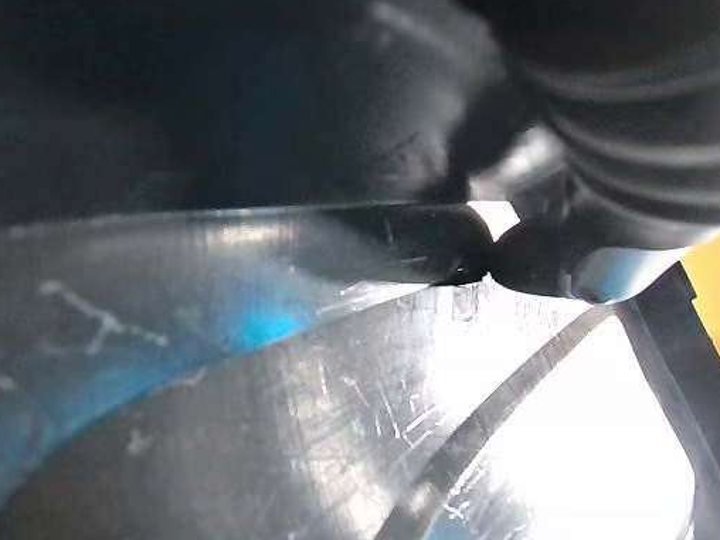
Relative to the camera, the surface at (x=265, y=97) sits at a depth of 6 centimetres.
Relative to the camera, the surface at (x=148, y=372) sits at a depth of 6 centimetres.
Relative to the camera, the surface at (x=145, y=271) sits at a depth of 6 centimetres.
